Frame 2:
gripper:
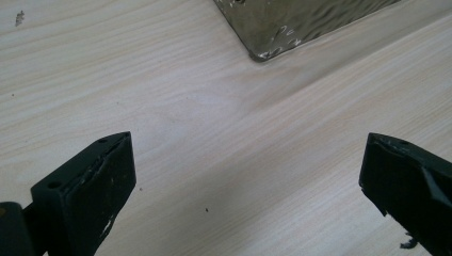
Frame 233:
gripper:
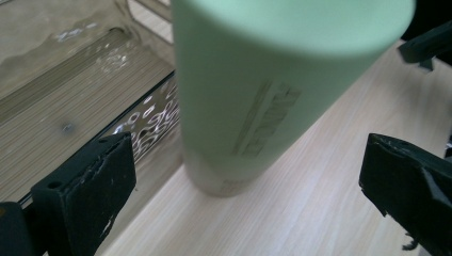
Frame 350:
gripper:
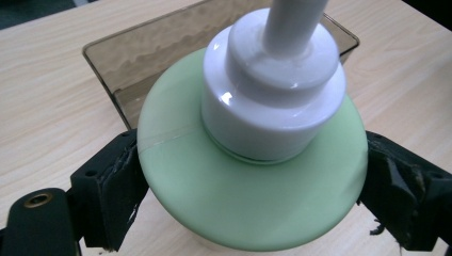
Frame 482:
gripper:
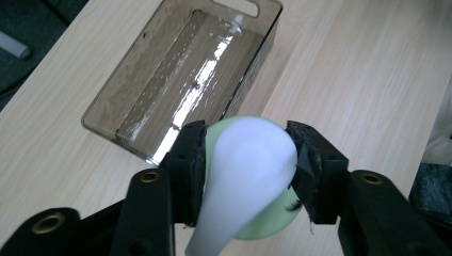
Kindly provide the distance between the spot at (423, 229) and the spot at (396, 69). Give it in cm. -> 38.7 cm
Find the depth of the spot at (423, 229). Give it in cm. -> 5.1 cm
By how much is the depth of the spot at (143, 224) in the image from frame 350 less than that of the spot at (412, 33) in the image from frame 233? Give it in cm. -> 11.9 cm
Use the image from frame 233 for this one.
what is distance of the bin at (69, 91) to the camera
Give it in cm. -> 24.2 cm
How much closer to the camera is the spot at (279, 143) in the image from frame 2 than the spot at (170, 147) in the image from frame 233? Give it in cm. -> 5.6 cm
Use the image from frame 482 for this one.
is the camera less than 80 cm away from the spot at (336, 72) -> yep
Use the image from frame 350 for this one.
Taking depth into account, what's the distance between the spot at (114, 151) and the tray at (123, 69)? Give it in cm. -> 23.6 cm
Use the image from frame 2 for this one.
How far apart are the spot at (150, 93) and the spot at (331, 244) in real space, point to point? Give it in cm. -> 16.9 cm
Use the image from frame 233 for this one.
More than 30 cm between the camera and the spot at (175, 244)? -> nope
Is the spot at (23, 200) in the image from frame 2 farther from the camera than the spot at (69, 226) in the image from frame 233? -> yep
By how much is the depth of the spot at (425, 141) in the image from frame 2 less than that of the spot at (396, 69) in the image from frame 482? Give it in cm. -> 16.6 cm
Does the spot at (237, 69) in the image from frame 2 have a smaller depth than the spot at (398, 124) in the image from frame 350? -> yep
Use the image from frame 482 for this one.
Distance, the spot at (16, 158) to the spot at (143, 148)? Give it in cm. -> 20.2 cm
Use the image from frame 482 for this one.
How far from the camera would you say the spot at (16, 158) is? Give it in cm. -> 35.5 cm
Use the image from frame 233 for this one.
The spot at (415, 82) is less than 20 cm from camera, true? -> nope
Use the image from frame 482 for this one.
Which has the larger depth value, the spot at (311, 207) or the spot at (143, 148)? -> the spot at (143, 148)
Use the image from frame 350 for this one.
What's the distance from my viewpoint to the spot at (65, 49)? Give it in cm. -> 32.9 cm
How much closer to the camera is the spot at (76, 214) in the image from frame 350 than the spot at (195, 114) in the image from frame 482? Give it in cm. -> 28.8 cm
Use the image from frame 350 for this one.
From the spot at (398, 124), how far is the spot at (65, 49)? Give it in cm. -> 46.9 cm
